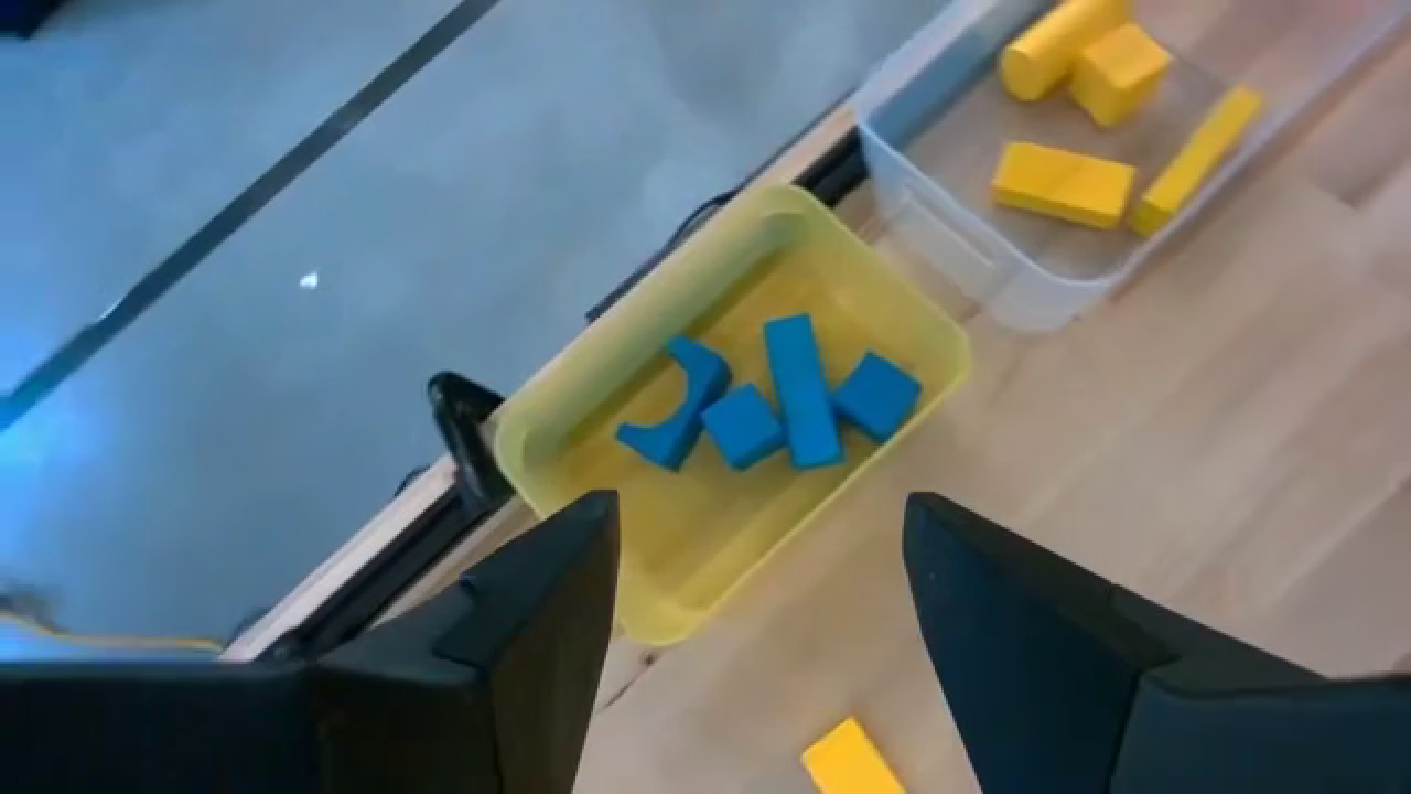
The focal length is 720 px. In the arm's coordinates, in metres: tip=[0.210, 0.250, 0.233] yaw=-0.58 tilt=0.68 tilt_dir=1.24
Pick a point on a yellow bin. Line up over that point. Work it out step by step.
Yellow bin: pixel (662, 532)
Where the gripper would land: (838, 594)
Gap right in the picture ≈ -0.085 m
Gap up in the picture ≈ 0.031 m
Picture right, in the arm's axes = (cos(yaw), sin(yaw)) = (cos(-0.58), sin(-0.58)) = (0.836, -0.548)
Picture up, in the arm's axes = (-sin(yaw), cos(yaw)) = (0.548, 0.836)
Move = gap right * picture right + gap up * picture up = -0.085 * (0.836, -0.548) + 0.031 * (0.548, 0.836) = (-0.054, 0.072) m
Target = tip + move = (0.210, 0.250) + (-0.054, 0.072) = (0.156, 0.322) m
Distance to move = sqrt((-0.054)^2 + 0.072^2) = 0.090 m
Already lined up (within 0.02 m)? 0.090 >= 0.02, so no
